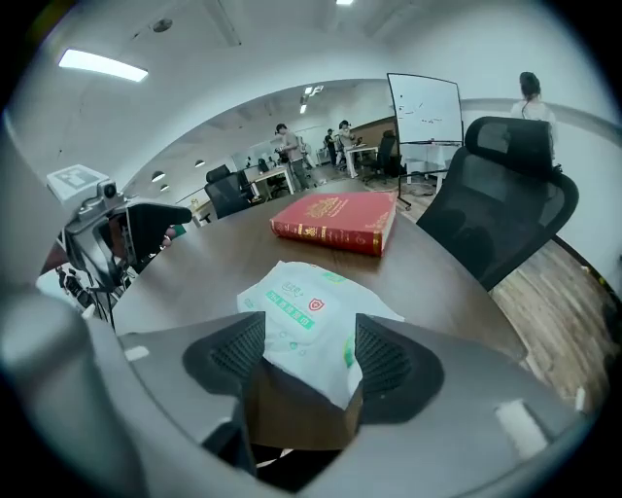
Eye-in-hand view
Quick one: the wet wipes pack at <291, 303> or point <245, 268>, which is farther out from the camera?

point <245, 268>

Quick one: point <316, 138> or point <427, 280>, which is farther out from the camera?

point <316, 138>

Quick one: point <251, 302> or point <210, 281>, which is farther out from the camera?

point <210, 281>

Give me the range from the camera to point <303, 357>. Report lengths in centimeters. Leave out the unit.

11.0

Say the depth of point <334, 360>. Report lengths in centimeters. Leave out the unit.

10.4

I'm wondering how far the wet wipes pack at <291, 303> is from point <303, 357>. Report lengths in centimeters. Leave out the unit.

6.4

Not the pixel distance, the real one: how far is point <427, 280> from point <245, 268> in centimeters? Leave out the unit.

34.5

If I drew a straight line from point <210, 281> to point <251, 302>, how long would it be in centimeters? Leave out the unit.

20.3

